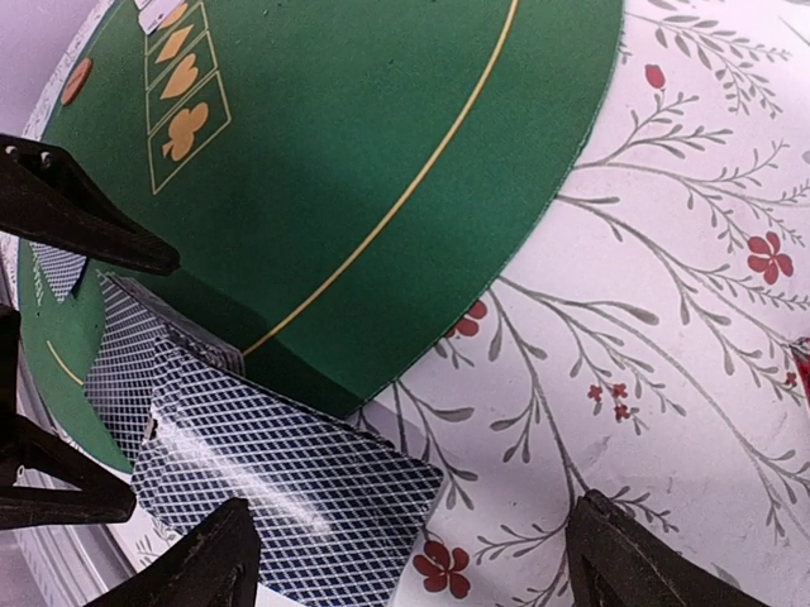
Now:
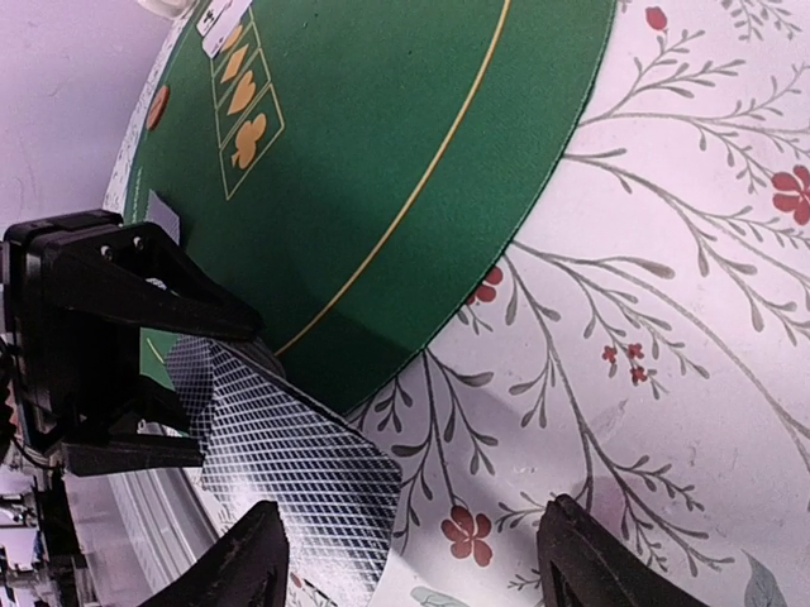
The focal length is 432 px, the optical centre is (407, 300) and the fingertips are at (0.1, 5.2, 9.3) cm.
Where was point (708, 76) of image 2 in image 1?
[698, 140]
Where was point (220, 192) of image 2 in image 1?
[146, 185]
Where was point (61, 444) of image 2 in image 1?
out of view
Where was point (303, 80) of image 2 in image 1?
[257, 72]
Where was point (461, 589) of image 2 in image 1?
out of view
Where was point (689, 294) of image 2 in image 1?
[670, 339]
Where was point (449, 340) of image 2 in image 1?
[425, 373]
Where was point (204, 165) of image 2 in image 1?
[128, 151]
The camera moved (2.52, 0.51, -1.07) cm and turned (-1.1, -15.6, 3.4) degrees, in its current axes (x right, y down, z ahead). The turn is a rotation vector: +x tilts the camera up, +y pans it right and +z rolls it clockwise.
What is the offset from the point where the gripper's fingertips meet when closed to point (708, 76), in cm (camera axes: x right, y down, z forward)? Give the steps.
In image 1: (698, 140)
Lens distortion: significant, but it mostly cancels in the depth
Corrected for the turn = (698, 140) rotated by (1.1, 15.6, -3.4) degrees = (903, 59)
Disparity in x = 903 - 708 = 195 px
Pixels from centre = 903 - 407 = 496 px
Depth = (focal length · move right - pixels from centre · move ahead) / disparity = (432 · 2.52 - 496 · (-1.07)) / 195 = (1088.64 - (-530.72)) / 195 = 1619.36 / 195 = 8.3 cm
Right of the camera ≈ 7.9 cm
Down from the camera ≈ -5.9 cm
From the fingertips = (right, down, depth) - fingertips = (7.9, -5.9, 8.3) - (0.1, 5.2, 9.3) = (7.8, -11.1, -1.0) cm
Between the fingers? no
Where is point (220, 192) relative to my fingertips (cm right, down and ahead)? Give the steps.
In image 1: (146, 185)
Lens distortion: too large to triangulate
Depth ≈ 22.4 cm
Right of the camera ≈ -10.6 cm
Down from the camera ≈ -6.1 cm
From the fingertips = (right, down, depth) - fingertips = (-10.6, -6.1, 22.4) - (0.1, 5.2, 9.3) = (-10.7, -11.3, 13.1) cm
Between the fingers? no
